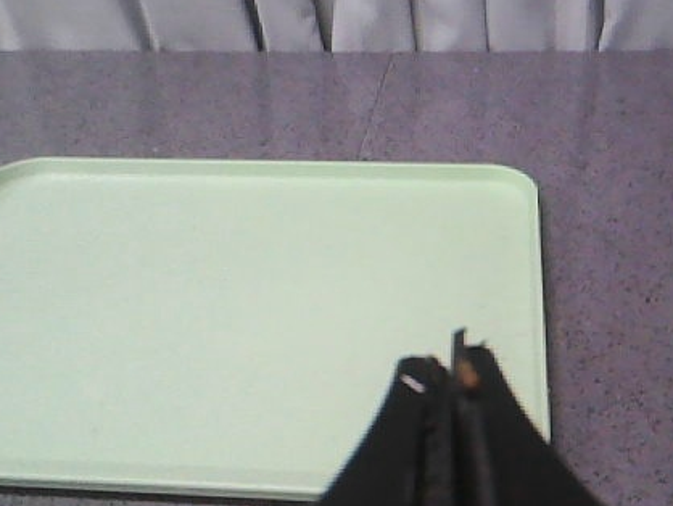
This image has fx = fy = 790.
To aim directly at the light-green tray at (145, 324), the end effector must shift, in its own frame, down.
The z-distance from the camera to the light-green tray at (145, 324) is 422 millimetres.
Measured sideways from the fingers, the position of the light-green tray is 157 millimetres left.
